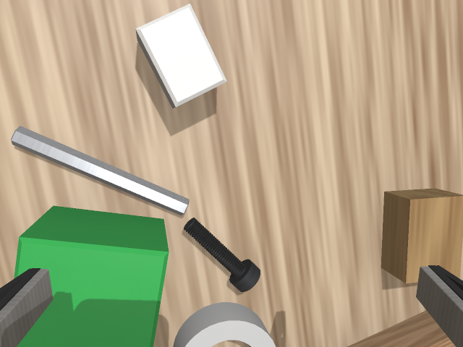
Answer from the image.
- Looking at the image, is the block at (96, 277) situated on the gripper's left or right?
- left
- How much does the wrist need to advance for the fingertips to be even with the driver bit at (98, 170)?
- around 8.2 centimeters
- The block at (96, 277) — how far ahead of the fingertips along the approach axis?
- around 3.6 centimeters
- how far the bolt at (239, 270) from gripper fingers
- around 9.7 centimeters
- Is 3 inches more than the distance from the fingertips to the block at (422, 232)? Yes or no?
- no
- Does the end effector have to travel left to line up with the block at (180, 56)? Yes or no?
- yes
